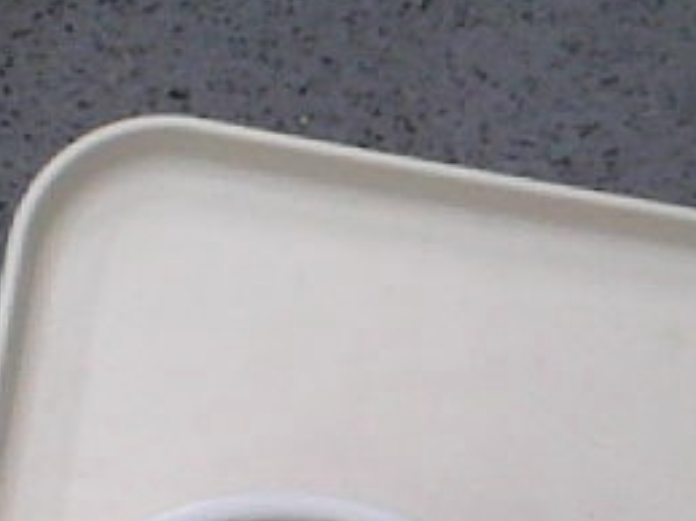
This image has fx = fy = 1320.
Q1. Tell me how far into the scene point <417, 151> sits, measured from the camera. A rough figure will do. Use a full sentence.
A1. The distance between the lens and point <417, 151> is 12 inches.

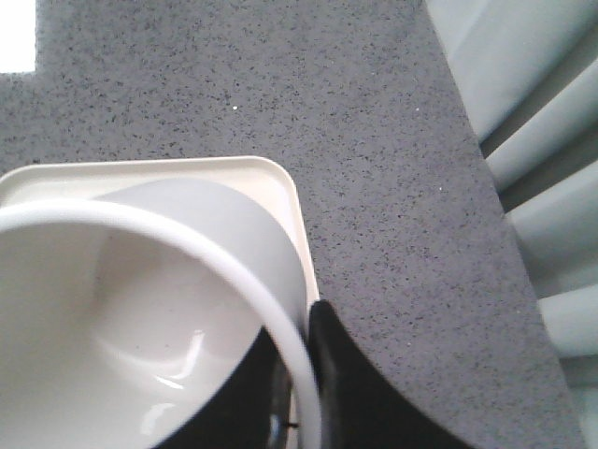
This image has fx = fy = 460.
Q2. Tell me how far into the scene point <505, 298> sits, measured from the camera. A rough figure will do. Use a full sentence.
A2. The distance between the lens and point <505, 298> is 16 inches.

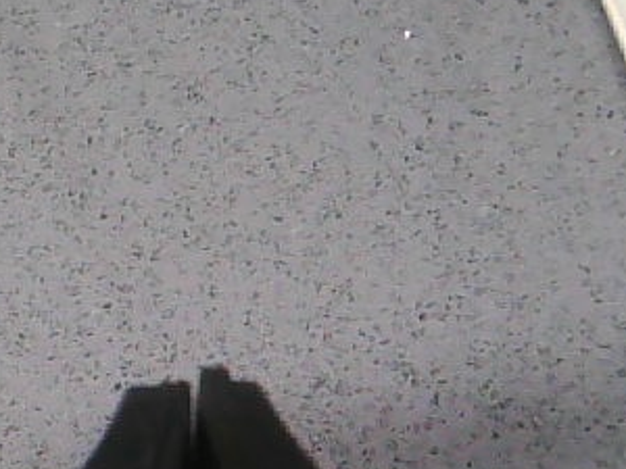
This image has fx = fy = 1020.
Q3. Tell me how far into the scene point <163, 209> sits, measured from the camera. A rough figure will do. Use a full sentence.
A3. The distance between the lens and point <163, 209> is 14 inches.

